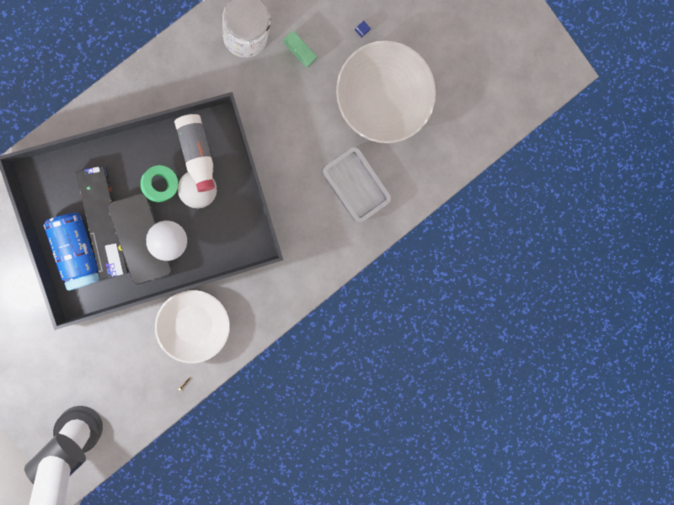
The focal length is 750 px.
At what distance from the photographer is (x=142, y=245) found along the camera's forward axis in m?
1.281

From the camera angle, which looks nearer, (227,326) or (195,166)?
(195,166)

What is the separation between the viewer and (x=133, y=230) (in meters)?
1.278

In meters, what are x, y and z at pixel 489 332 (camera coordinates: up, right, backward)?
(-0.235, 0.446, -2.177)

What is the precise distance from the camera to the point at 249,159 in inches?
50.21

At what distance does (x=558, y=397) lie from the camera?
2.219 meters

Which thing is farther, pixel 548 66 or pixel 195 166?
pixel 548 66

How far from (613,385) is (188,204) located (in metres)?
1.526

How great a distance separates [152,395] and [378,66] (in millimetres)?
726

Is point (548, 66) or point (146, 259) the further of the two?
point (548, 66)

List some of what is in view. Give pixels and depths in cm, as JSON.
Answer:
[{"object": "tray", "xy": [355, 184], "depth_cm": 137.7}, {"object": "bottle", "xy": [195, 151], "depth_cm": 124.3}, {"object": "ball", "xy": [192, 193], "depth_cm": 127.2}]

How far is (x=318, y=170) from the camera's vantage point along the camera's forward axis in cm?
136.8

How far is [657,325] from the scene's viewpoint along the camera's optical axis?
2251 millimetres

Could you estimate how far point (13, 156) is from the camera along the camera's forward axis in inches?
48.56

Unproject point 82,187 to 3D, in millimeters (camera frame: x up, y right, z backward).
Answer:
(111, -435, -1273)

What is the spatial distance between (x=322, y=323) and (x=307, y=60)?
0.952m

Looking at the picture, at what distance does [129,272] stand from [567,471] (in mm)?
1536

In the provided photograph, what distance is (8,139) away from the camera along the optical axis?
6.418ft
